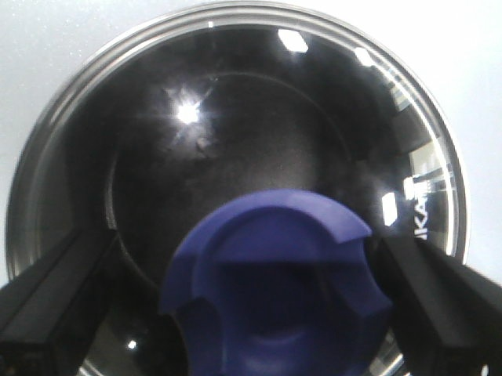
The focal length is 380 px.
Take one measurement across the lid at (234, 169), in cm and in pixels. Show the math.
Real span ≈ 19.7 cm
Endpoints: (8, 264), (425, 90)
Apparent span = √((425 - 8)² + (264 - 90)²) = 452 px
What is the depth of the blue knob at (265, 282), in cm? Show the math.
Real span ≈ 5.2 cm
Endpoints: (163, 282), (374, 282)
Apparent span = 374 - 163 = 211 px
Depth = focal length · real span / apparent span = 380 · 5.2 / 211 = 9.4 cm
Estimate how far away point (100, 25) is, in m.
0.20
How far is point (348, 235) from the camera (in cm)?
9.7
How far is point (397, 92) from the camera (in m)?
0.19
